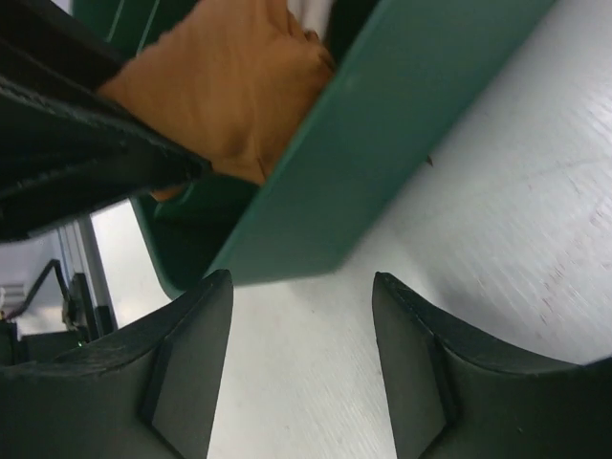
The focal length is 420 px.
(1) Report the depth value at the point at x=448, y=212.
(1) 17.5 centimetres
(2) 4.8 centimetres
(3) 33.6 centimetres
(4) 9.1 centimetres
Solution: 1
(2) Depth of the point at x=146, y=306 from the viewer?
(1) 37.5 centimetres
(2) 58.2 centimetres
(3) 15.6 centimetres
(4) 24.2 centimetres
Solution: 1
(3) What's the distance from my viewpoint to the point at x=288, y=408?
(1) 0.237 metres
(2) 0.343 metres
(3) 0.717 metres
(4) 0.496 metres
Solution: 1
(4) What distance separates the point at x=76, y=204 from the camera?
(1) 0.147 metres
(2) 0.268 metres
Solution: 1
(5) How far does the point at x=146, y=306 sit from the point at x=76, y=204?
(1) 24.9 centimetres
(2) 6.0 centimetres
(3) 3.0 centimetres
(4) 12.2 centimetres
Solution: 1
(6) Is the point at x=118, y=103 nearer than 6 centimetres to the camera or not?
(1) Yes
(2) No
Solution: 2
